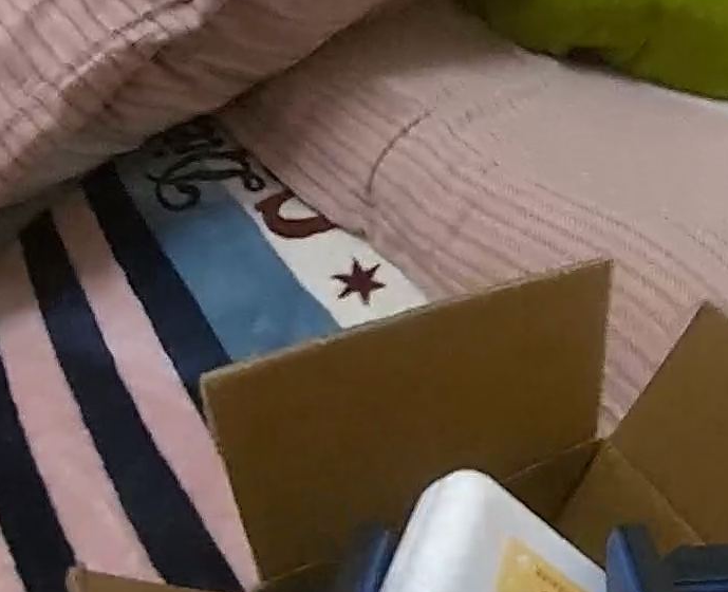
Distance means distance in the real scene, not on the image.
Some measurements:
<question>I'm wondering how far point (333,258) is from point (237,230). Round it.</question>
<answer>0.07 m</answer>
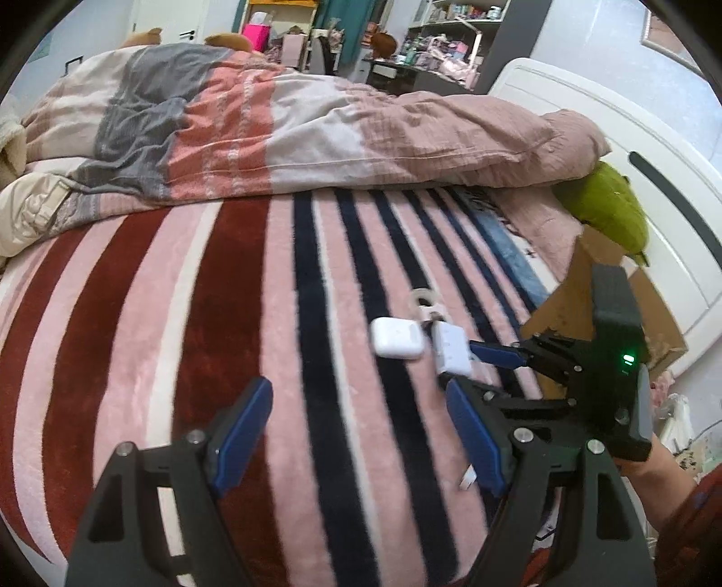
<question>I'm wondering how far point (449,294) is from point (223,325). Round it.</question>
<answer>0.26 m</answer>
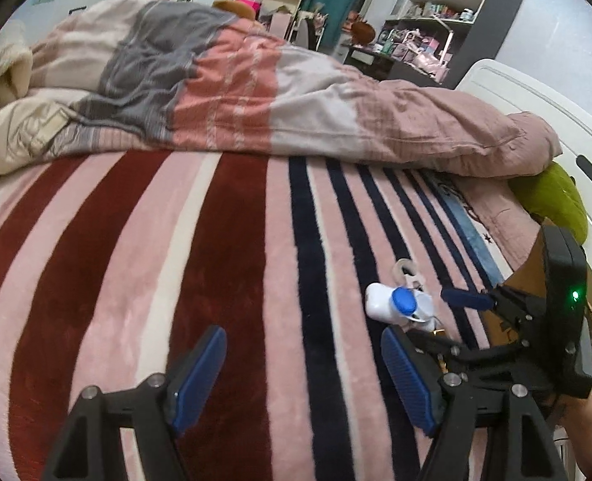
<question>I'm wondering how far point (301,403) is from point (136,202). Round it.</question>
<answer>0.26 m</answer>
